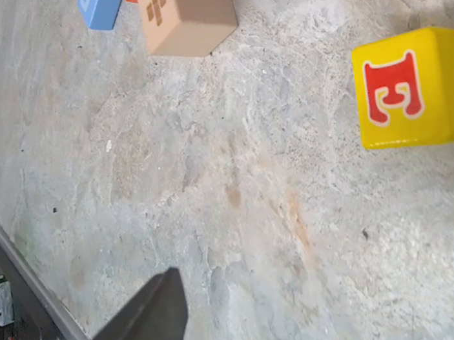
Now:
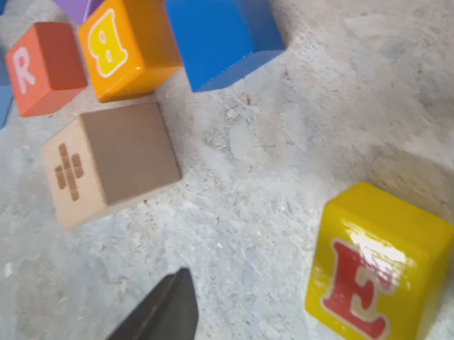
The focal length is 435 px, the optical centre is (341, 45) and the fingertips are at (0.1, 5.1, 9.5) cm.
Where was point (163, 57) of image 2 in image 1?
out of view
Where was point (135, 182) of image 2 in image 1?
[202, 15]
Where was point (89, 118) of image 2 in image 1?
out of view
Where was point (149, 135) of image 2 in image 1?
out of view
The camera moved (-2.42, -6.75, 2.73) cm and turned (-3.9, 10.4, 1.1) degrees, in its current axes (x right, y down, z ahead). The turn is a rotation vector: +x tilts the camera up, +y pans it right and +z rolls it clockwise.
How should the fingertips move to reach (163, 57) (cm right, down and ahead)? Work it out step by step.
In image 1: out of view, so can't triangulate
Estimated depth ≈ 15.1 cm
Right of the camera = (x - centre x) × depth / focal length = (163 - 341) × 15.1 / 435 = -6.2 cm
Down from the camera = (y - centre y) × depth / focal length = (57 - 45) × 15.1 / 435 = 0.4 cm
Offset = (right, down, depth) - fingertips = (-6.2, 0.4, 15.1) - (0.1, 5.1, 9.5) = (-6.3, -4.7, 5.6) cm
Is that point where the fingertips would close? no
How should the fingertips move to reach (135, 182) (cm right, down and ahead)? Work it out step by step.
In image 1: (202, 15)
Lens distortion: small
Without the rotation = (202, 15) rotated by (3.9, -10.4, -1.1) degrees = (106, -15)
Shift in y = -15 - 182 = -197 px
Pixels from centre = -15 - 45 = -60 px
Depth = (focal length × move down - pixels from centre × move ahead) / shift = (435 × (-6.75) - (-60) × 2.73) / (-197) = (-2936.25 - (-163.8)) / (-197) = -2772.45 / (-197) = 14.1 cm
Right of the camera ≈ -6.7 cm
Down from the camera ≈ 4.1 cm
Offset = (right, down, depth) - fingertips = (-6.7, 4.1, 14.1) - (0.1, 5.1, 9.5) = (-6.8, -1.0, 4.6) cm
Is that point where the fingertips would close? no
